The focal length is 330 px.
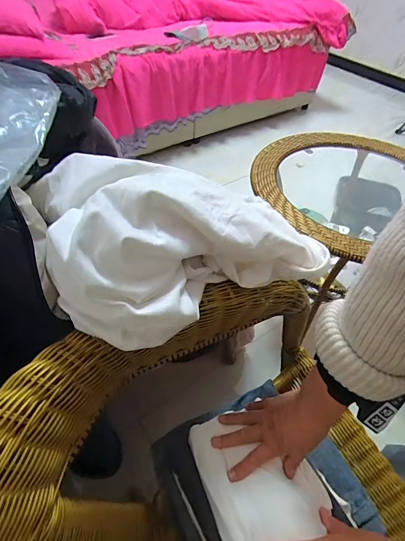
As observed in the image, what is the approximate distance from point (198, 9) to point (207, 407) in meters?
2.103

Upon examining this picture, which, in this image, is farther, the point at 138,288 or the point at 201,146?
the point at 201,146

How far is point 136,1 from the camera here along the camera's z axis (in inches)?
66.23

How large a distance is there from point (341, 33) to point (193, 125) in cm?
109.7

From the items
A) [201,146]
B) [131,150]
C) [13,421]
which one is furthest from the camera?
[201,146]

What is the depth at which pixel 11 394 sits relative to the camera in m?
0.282

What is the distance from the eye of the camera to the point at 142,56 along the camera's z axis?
5.027 ft

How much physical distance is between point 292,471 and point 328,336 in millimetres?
227

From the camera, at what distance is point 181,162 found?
84.01 inches

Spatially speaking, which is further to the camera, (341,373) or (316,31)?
(316,31)

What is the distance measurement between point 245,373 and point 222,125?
1.647m

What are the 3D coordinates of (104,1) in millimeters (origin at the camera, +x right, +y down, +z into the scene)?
(-532, -1451, 1780)

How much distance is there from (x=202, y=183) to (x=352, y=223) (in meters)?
1.164

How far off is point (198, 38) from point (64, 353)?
71.96 inches

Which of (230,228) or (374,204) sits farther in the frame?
(374,204)

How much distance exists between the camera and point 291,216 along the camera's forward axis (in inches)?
29.09

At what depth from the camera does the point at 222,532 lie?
16.16 inches

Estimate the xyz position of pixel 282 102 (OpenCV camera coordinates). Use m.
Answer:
(0.554, -1.160, 2.273)

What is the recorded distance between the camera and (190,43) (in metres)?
1.621

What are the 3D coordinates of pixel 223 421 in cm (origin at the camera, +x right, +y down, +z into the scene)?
(3.3, 23.7, 51.9)

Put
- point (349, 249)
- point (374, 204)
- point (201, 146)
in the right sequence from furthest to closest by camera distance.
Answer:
1. point (201, 146)
2. point (374, 204)
3. point (349, 249)

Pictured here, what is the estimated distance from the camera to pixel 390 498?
1.748 feet

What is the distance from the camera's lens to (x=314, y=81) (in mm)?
2317
